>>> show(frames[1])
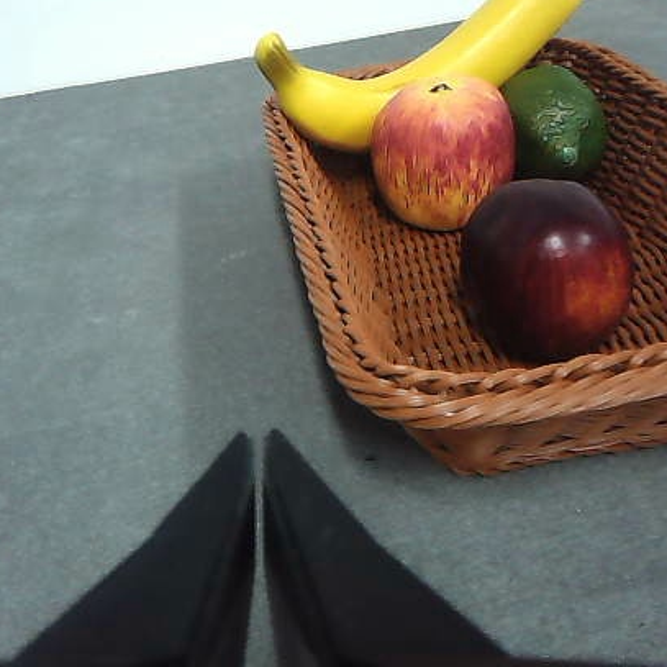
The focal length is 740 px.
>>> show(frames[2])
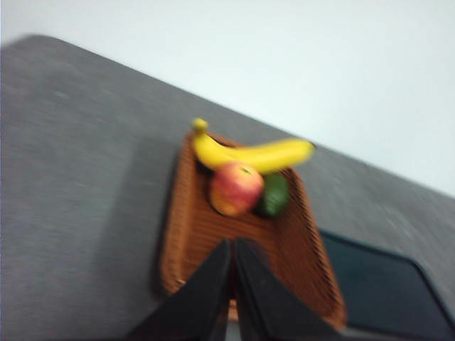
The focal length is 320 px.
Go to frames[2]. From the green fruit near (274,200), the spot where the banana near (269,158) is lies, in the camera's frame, 0.004 meters left, 0.061 meters up and 0.029 meters forward.
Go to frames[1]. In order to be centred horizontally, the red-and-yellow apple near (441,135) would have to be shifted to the left.
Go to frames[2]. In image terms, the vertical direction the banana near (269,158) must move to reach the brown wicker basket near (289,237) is down.
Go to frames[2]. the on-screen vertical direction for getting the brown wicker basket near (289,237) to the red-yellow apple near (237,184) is up
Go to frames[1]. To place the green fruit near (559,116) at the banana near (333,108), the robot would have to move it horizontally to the left in the image.
